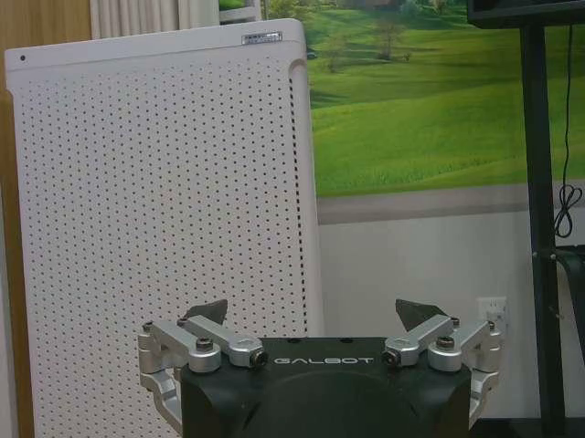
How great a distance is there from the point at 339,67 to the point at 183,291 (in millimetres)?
843

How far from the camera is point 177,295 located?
0.63m

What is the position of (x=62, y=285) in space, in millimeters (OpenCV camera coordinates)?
(-419, 110, 651)

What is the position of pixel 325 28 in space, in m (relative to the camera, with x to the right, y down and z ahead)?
(0.102, -0.610, 1.112)

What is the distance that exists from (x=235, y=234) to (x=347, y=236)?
0.57 metres

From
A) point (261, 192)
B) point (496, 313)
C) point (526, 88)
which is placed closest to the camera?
point (261, 192)

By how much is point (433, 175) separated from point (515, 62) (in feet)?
1.33

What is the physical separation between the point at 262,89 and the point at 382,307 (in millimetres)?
776

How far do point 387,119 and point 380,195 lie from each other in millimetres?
233

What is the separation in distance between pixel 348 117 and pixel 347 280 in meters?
0.51

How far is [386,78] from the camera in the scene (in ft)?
3.60

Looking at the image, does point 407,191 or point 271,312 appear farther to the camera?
point 407,191

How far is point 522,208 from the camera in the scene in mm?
1066

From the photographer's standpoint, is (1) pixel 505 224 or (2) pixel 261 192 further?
(1) pixel 505 224

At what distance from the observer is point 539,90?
924 mm

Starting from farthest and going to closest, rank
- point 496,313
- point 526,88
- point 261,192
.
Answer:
point 496,313
point 526,88
point 261,192

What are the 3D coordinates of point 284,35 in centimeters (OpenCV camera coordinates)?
(-1.4, -32.2, 60.8)

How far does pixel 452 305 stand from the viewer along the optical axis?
3.590 ft

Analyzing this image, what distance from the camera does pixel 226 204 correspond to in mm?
621

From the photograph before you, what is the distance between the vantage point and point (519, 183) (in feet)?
3.49

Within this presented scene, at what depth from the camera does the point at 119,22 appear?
1.02 metres

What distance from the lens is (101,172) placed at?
2.096 feet

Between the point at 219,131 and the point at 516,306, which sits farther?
the point at 516,306
